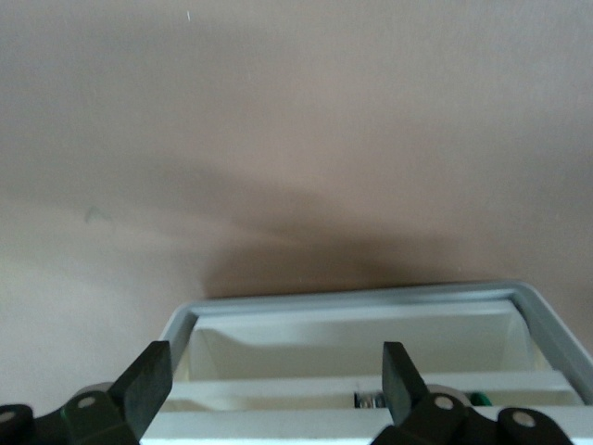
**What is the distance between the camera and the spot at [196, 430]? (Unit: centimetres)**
18.5 cm.

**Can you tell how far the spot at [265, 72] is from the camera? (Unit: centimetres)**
22.1 cm.

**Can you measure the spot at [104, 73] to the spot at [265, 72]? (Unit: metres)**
0.107 m.

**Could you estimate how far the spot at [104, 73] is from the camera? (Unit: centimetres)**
23.2 cm.

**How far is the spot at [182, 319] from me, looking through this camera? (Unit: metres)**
0.293 m.

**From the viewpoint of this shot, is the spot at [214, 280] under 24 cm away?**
No.

